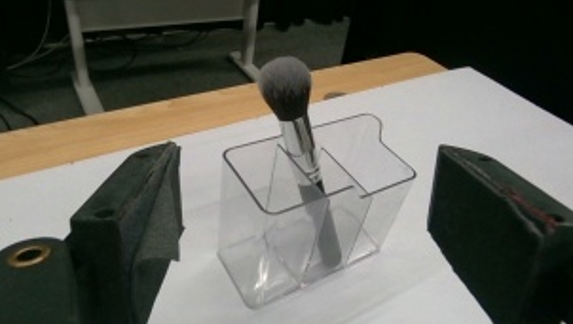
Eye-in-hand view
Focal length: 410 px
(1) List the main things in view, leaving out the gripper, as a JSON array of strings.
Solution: ["makeup brush", "clear plastic organizer", "white sheet", "wooden table"]
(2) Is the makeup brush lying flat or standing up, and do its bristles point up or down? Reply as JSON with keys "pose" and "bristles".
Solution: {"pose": "standing up", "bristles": "up"}
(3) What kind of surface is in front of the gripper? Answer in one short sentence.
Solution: It is a wooden table mostly covered by a white sheet.
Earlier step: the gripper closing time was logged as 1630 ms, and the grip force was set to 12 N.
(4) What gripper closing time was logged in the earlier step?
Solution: 1630 ms
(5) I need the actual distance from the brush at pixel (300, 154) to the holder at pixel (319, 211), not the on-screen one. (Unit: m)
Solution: 0.044 metres.
